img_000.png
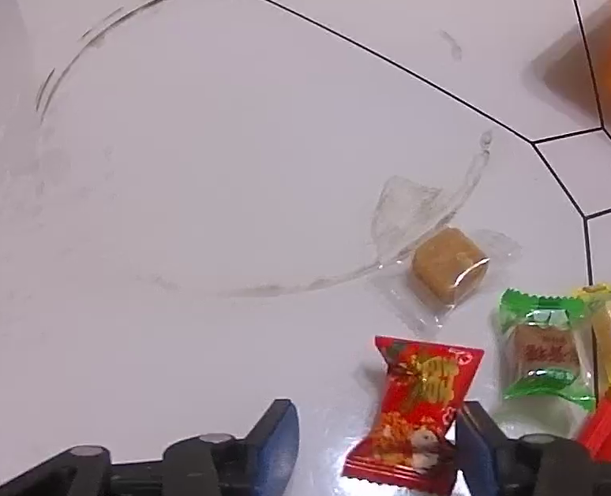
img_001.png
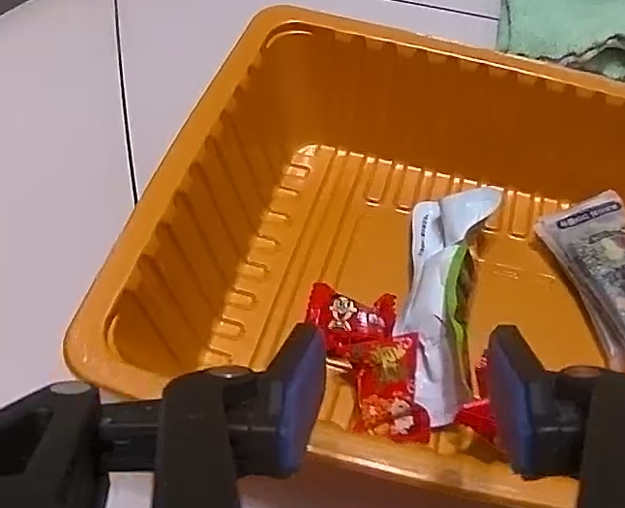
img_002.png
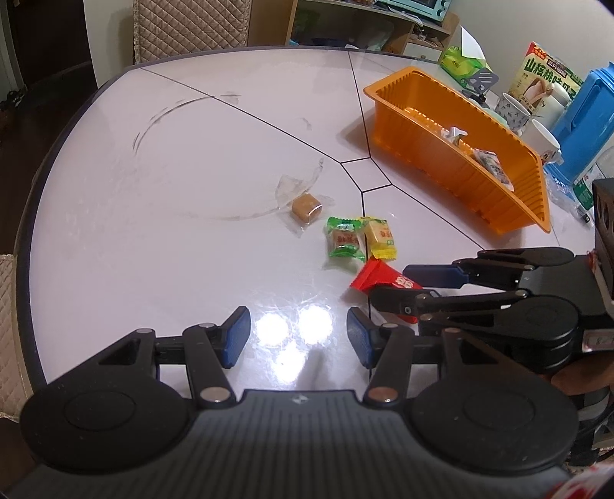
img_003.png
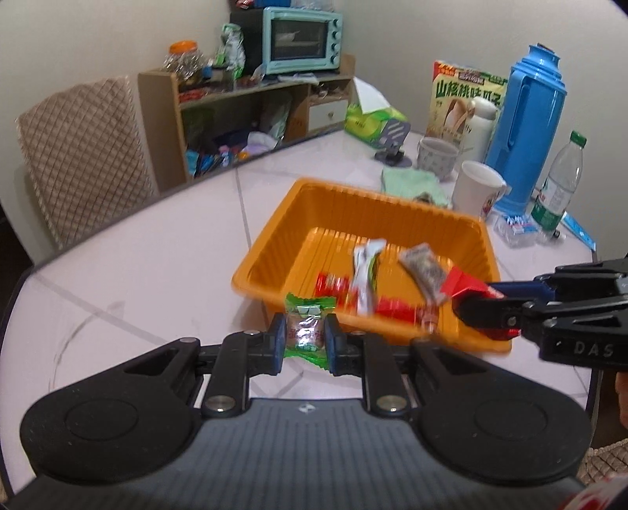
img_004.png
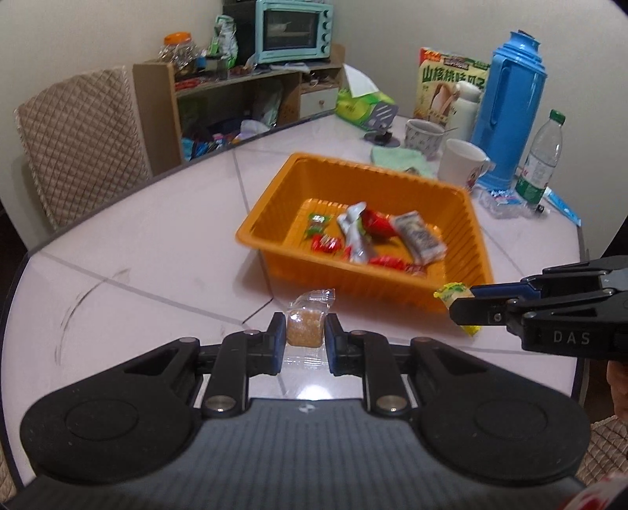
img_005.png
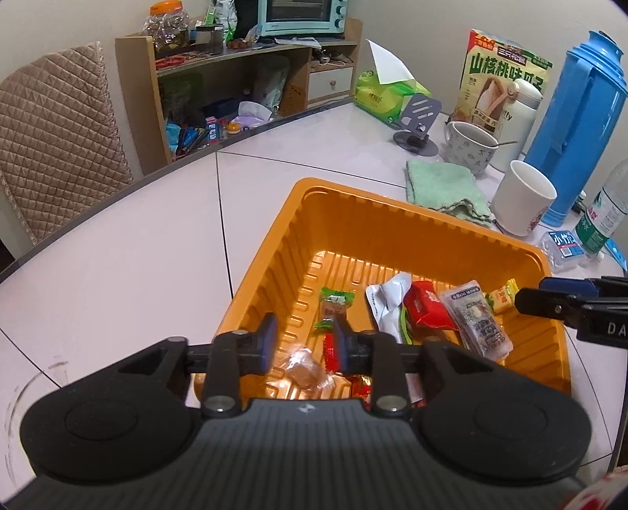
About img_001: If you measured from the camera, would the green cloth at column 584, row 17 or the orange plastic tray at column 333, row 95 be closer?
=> Should be the orange plastic tray.
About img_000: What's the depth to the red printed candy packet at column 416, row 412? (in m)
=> About 0.168 meters from the camera.
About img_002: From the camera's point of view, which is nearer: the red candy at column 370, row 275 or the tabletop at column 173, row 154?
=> The red candy is nearer the lens.
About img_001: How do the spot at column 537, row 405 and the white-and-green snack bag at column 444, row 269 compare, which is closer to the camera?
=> The closer one is the spot at column 537, row 405.
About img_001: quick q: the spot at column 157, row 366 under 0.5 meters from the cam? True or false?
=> true
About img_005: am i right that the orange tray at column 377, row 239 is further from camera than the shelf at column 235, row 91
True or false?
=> false
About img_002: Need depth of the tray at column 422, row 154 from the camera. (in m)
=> Maybe 0.307 meters.
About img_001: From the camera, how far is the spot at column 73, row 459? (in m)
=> Its depth is about 0.085 meters.
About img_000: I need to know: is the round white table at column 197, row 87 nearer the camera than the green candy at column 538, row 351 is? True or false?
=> false
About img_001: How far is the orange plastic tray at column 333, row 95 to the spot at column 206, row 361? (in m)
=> Straight line: 0.150 meters.
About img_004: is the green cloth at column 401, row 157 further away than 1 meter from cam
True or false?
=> false
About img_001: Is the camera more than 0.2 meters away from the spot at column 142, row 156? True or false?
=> true
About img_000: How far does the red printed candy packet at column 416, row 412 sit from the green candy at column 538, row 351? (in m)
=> They're about 0.044 meters apart.
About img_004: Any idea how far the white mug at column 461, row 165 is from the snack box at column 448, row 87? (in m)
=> About 0.309 meters apart.
